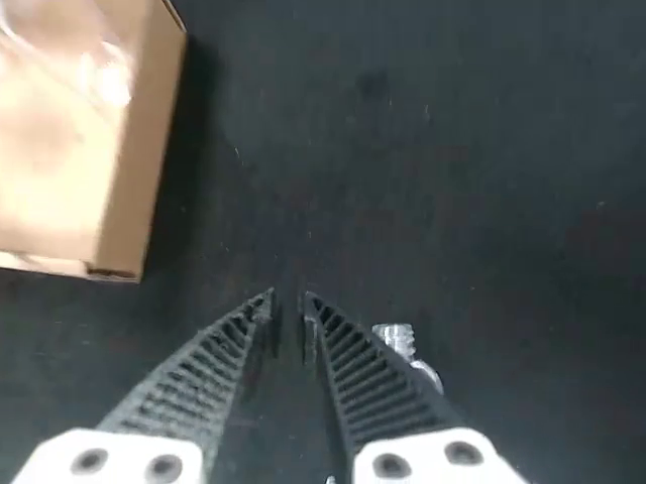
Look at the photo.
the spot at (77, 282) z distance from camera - 257 mm
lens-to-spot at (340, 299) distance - 238 mm
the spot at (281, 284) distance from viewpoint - 243 mm
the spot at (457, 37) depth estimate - 247 mm
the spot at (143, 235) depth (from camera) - 244 mm
